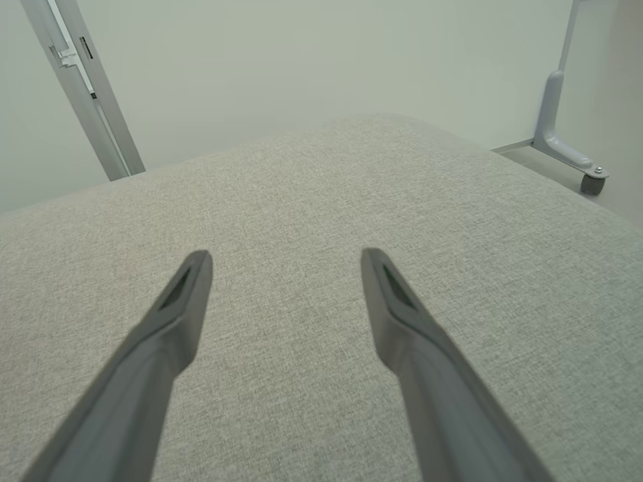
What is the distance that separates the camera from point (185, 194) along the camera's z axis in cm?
35.6

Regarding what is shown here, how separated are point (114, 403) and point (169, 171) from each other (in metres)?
0.41

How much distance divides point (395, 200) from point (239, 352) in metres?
0.18

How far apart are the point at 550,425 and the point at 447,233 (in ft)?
0.44

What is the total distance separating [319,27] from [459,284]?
2.028ft

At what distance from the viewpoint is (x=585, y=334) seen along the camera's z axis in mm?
215

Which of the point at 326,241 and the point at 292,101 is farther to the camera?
the point at 292,101

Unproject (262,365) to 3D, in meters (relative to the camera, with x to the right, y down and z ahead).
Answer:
(-0.033, 0.068, 0.202)

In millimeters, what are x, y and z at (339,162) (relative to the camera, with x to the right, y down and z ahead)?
(17, -80, 382)

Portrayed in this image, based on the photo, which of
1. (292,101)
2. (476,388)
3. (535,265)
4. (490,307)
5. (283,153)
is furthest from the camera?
(292,101)

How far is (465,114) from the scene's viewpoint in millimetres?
912

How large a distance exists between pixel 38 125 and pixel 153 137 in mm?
201

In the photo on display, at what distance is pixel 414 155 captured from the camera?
38.8 centimetres

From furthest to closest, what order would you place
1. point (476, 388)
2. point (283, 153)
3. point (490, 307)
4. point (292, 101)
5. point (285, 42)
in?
point (292, 101), point (285, 42), point (283, 153), point (490, 307), point (476, 388)

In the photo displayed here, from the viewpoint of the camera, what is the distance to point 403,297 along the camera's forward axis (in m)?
0.09

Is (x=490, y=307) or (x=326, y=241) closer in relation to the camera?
(x=490, y=307)

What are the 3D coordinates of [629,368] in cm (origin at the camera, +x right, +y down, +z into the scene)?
(15.2, 6.3, 20.1)

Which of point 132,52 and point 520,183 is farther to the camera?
point 132,52

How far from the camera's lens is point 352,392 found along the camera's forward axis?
0.19 m

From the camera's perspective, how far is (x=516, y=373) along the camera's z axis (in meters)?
0.20

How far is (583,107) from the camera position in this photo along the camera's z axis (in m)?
1.32

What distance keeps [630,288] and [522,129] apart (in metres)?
0.89

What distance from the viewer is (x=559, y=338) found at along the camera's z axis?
214 millimetres
